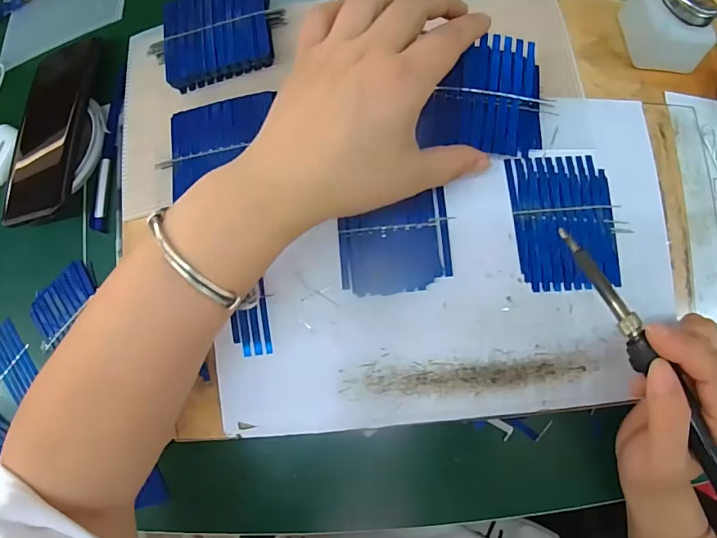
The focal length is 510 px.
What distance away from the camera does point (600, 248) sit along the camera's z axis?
0.286 metres

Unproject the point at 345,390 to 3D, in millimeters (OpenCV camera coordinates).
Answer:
(-8, 72, 292)

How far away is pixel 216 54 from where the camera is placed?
305 millimetres

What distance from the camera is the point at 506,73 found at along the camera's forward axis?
10.29 inches

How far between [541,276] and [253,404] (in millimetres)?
191

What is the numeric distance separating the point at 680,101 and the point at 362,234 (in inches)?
9.84

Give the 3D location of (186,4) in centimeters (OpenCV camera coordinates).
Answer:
(-12.1, -19.3, 31.0)

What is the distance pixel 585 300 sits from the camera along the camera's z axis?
0.284 meters

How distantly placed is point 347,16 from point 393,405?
0.217 m

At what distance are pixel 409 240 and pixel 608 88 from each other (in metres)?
0.181

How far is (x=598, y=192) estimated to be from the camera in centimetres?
29.1

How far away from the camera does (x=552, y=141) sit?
0.962 ft

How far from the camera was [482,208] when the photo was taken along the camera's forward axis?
29.6cm

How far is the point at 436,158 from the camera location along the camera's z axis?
0.249m

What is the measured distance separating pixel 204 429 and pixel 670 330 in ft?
0.905

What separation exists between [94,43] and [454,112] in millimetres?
305

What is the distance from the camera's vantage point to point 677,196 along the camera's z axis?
0.949ft

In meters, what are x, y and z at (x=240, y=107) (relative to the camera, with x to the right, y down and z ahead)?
(-0.075, -0.106, 0.309)
